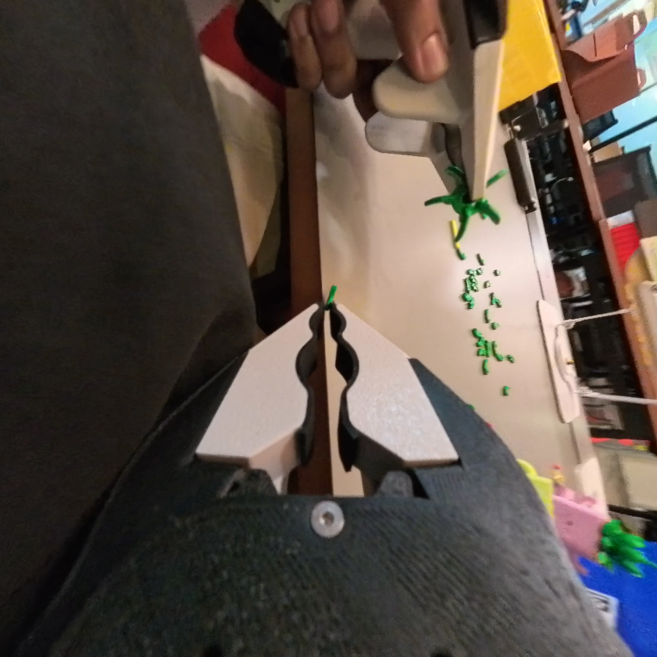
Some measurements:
The depth of the spot at [437, 12] is 12.2 centimeters.
The spot at [396, 539] lies at roughly 4.7 centimeters from the camera.
The photo places the spot at [244, 467] at a depth of 6.3 centimeters.
